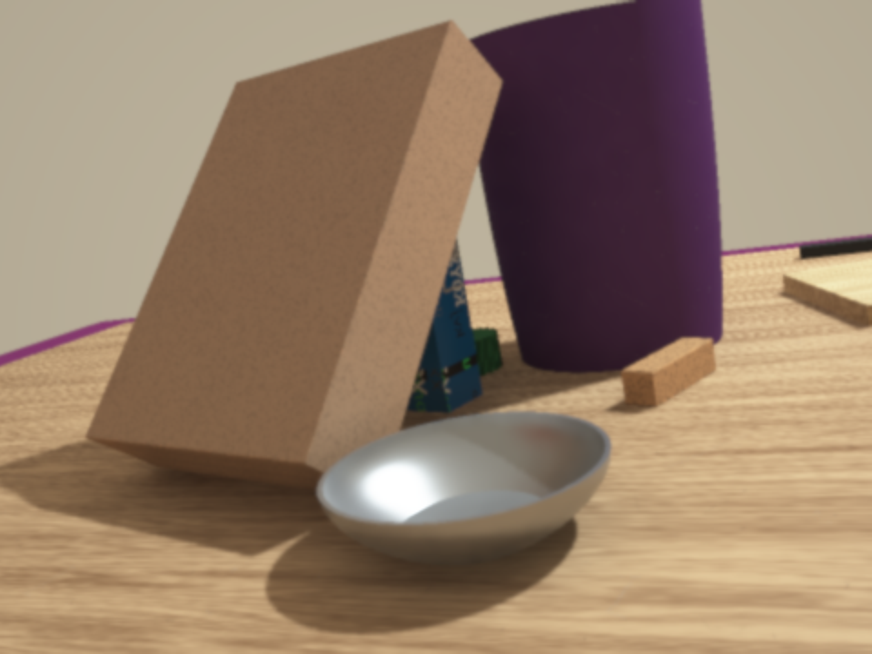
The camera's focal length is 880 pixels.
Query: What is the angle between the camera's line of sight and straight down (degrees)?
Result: 79
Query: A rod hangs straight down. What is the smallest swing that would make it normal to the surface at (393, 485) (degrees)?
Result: 41
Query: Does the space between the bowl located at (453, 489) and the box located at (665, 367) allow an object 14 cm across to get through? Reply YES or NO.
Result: NO.
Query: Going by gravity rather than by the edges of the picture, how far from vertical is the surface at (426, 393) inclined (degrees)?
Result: 0
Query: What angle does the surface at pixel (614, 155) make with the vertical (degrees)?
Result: 1
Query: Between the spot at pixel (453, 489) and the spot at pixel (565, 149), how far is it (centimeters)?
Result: 19
